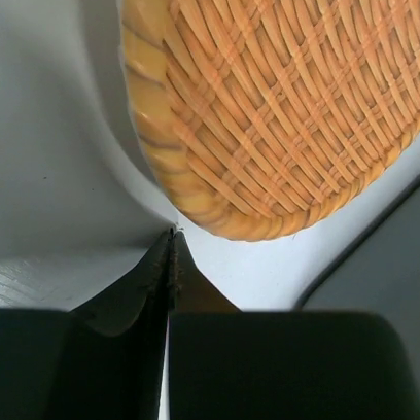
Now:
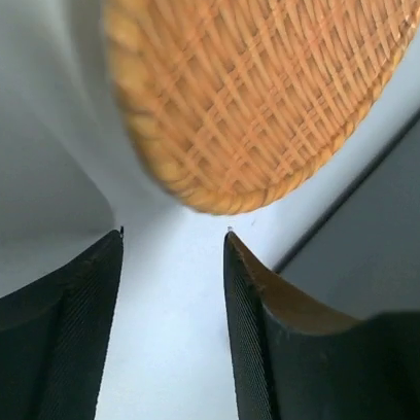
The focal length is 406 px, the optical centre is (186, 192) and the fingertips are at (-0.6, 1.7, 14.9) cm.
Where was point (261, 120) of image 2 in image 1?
[306, 136]
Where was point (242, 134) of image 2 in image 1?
[284, 153]
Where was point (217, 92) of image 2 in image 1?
[256, 110]
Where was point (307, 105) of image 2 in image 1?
[358, 116]
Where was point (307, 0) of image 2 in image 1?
[363, 1]
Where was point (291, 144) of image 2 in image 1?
[339, 159]
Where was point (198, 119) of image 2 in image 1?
[233, 142]
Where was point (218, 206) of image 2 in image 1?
[255, 232]
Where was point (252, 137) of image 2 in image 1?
[295, 155]
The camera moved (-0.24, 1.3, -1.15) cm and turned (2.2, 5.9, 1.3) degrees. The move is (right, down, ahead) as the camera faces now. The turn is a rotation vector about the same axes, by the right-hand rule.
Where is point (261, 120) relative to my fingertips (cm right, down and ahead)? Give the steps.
Match in image 1: (306, 136)
Lens distortion: small
With the camera's turn undone = (306, 136) rotated by (-2.2, -5.9, -1.3) degrees = (260, 151)
Disparity in y = 151 − 120 = 31 px
Pixels from centre = 151 − 192 = -41 px
Depth = (focal length × move down − pixels from centre × move ahead) / disparity = (406 × 1.3 − (-41) × (-1.15)) / 31 = (527.8 − 47.15) / 31 = 480.65 / 31 = 15.5 cm
Right of the camera = (x − centre x) × depth / focal length = (261 − 186) × 15.5 / 406 = 2.9 cm
Down from the camera = (y − centre y) × depth / focal length = (120 − 192) × 15.5 / 406 = -2.7 cm
Offset = (right, down, depth) − fingertips = (2.9, -2.7, 15.5) − (-0.6, 1.7, 14.9) = (3.5, -4.4, 0.6) cm
Between the fingers? no
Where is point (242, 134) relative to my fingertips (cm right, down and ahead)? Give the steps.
Match in image 1: (284, 153)
Lens distortion: small
With the camera's turn undone = (284, 153) rotated by (-2.2, -5.9, -1.3) degrees = (240, 168)
Disparity in y = 168 − 134 = 34 px
Pixels from centre = 168 − 192 = -24 px
Depth = (focal length × move down − pixels from centre × move ahead) / disparity = (406 × 1.3 − (-24) × (-1.15)) / 34 = (527.8 − 27.6) / 34 = 500.2 / 34 = 14.7 cm
Right of the camera = (x − centre x) × depth / focal length = (242 − 186) × 14.7 / 406 = 2.0 cm
Down from the camera = (y − centre y) × depth / focal length = (134 − 192) × 14.7 / 406 = -2.1 cm
Offset = (right, down, depth) − fingertips = (2.0, -2.1, 14.7) − (-0.6, 1.7, 14.9) = (2.6, -3.8, -0.2) cm
Between the fingers? no
